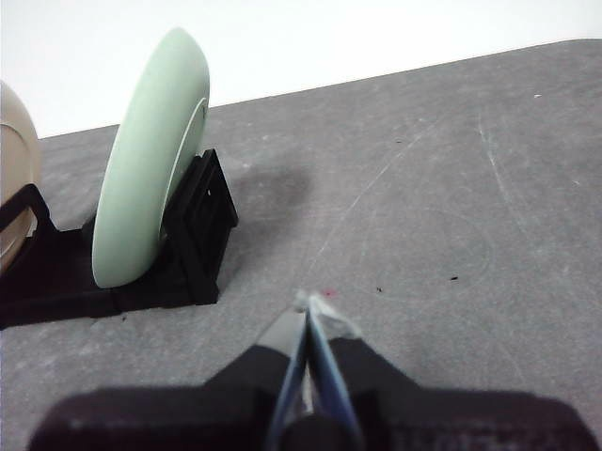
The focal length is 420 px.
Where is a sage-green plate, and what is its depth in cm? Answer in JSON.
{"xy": [160, 133], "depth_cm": 24.6}
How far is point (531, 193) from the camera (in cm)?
36.4
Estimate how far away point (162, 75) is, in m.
0.249
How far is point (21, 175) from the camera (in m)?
0.381
